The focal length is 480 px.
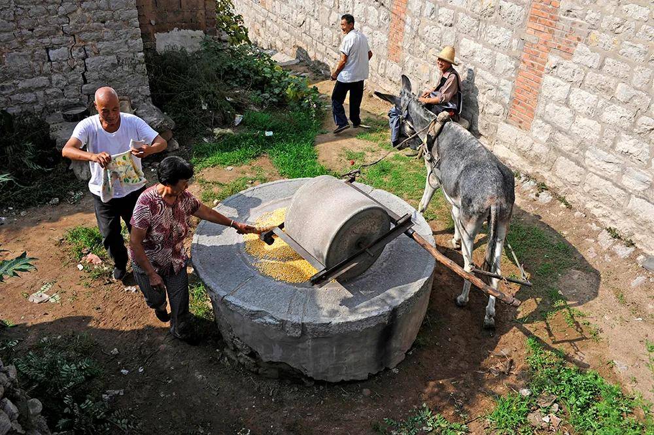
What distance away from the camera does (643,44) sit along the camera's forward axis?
16.1 feet

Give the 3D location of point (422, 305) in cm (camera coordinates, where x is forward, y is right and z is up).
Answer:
(407, 81, -75)

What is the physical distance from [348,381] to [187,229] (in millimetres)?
1871

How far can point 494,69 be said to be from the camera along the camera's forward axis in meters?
6.73

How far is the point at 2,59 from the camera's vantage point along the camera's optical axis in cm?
657

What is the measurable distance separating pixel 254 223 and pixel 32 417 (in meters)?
2.31

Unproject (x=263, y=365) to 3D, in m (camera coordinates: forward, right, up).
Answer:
(3.98, -0.53, -1.24)

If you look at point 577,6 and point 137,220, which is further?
point 577,6

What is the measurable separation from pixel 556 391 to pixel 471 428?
2.65ft

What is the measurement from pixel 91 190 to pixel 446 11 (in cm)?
578

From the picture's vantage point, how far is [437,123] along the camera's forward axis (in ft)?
15.9

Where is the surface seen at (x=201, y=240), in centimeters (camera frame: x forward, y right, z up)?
(436, -115, -21)

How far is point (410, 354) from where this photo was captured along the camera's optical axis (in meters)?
4.31

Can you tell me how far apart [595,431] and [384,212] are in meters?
2.29

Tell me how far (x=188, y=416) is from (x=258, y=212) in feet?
6.34

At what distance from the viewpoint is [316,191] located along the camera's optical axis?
12.4 ft

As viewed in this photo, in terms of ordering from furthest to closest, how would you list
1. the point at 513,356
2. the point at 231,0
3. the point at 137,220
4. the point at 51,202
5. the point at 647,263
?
the point at 231,0 > the point at 51,202 > the point at 647,263 > the point at 513,356 > the point at 137,220

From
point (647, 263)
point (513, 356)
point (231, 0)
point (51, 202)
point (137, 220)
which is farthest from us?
point (231, 0)

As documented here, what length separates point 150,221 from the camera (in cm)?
356

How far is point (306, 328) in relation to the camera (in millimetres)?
3568

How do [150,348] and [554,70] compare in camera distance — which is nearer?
[150,348]

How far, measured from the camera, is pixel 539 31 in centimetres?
597

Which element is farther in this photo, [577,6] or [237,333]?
[577,6]
